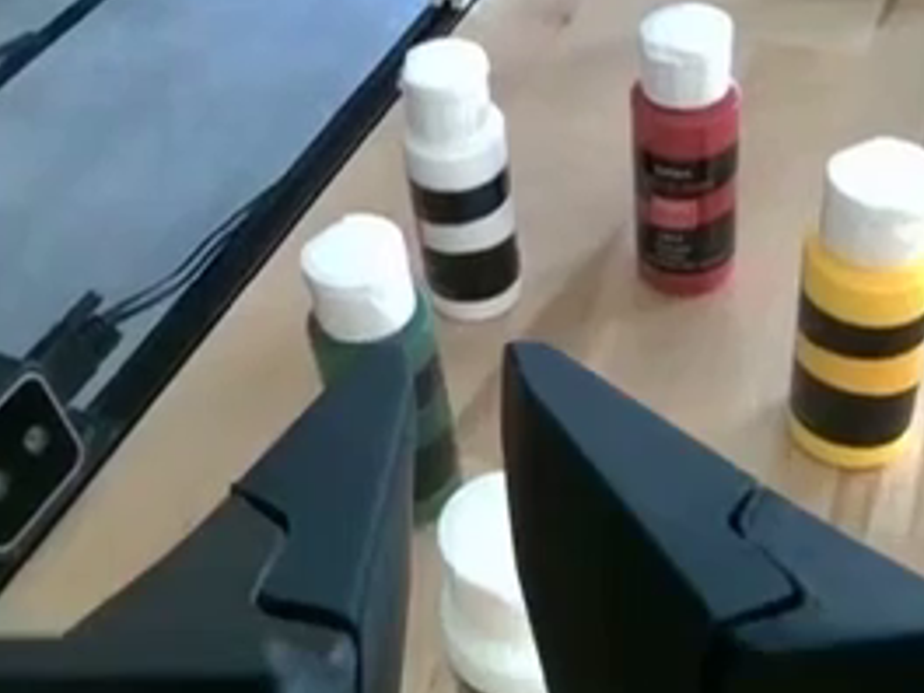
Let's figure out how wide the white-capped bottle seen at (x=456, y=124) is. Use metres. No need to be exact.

Maybe 0.03 metres.

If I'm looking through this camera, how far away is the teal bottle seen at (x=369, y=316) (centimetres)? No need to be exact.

Close to 29 centimetres.

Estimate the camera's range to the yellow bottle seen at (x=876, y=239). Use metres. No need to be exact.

Depth: 0.27 metres.

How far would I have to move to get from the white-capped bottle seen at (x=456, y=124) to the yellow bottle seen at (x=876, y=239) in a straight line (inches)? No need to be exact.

About 5 inches, straight-line.

